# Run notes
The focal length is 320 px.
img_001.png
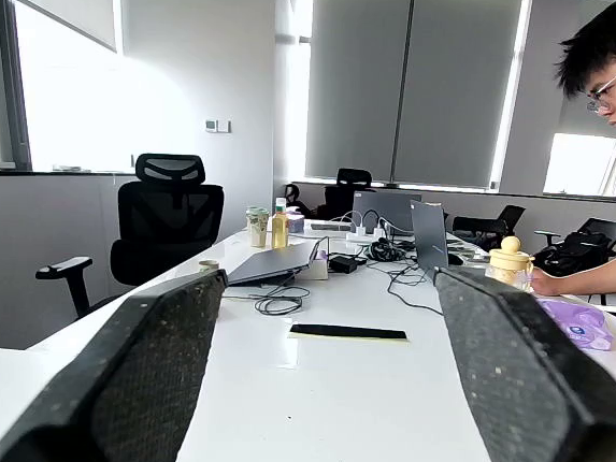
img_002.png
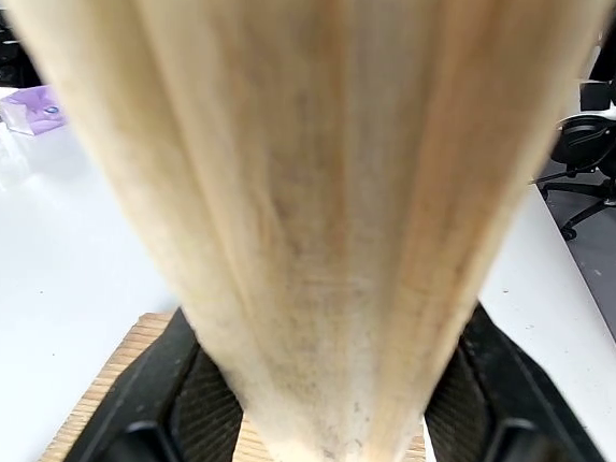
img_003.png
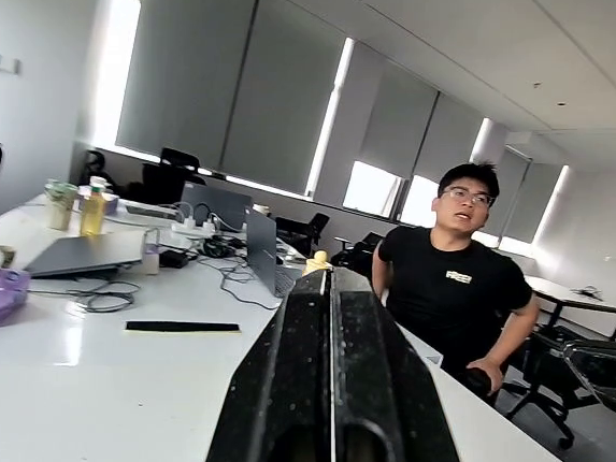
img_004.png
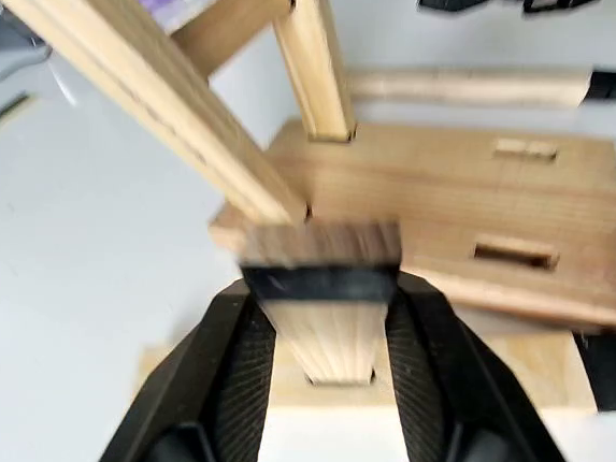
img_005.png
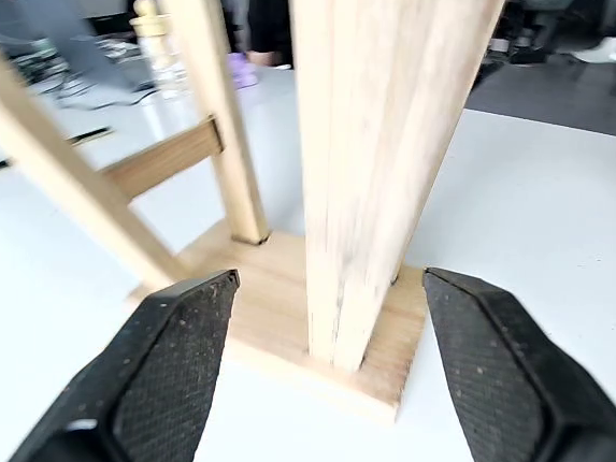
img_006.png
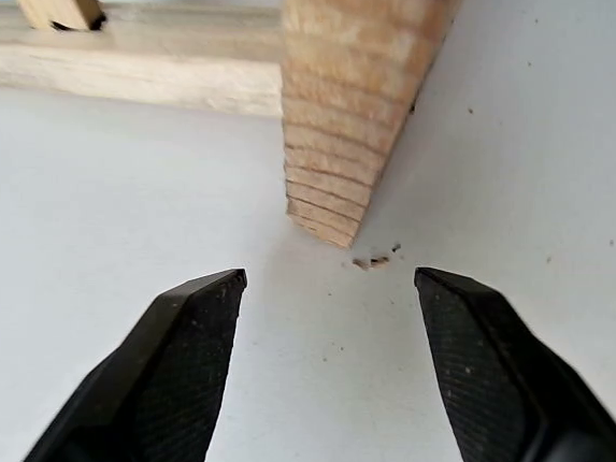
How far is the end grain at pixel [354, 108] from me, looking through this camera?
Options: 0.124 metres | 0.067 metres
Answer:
0.067 metres
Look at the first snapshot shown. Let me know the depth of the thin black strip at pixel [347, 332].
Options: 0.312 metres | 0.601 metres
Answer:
0.601 metres
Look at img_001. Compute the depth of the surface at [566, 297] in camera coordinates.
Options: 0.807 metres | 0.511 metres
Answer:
0.807 metres
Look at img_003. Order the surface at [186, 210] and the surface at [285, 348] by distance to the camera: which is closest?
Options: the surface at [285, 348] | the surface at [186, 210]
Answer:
the surface at [285, 348]
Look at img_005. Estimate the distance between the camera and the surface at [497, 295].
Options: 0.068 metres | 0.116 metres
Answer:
0.068 metres
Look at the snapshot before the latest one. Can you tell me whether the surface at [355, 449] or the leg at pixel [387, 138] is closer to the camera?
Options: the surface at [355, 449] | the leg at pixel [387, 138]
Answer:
the leg at pixel [387, 138]
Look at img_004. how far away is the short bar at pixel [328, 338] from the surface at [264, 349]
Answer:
0.020 metres
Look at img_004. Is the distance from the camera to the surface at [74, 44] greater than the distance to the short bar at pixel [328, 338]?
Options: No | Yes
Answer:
Yes
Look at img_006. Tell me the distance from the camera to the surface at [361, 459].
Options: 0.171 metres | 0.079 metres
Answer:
0.079 metres
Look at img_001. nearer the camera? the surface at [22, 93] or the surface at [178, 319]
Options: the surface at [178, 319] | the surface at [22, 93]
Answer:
the surface at [178, 319]
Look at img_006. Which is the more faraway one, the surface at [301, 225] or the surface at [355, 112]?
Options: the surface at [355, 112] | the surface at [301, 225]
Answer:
the surface at [301, 225]
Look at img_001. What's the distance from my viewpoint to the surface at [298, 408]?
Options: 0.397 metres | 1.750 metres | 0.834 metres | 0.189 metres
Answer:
0.397 metres
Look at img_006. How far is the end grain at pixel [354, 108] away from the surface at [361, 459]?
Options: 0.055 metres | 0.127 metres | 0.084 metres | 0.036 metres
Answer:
0.084 metres
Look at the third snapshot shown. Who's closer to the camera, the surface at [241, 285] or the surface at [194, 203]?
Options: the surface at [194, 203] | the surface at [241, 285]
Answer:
the surface at [241, 285]
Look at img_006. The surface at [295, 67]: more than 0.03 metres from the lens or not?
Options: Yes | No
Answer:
Yes
